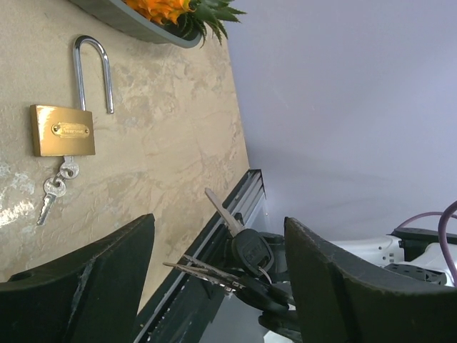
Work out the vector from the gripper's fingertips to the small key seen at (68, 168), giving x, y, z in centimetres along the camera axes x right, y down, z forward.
(-15.0, -3.0, 11.9)
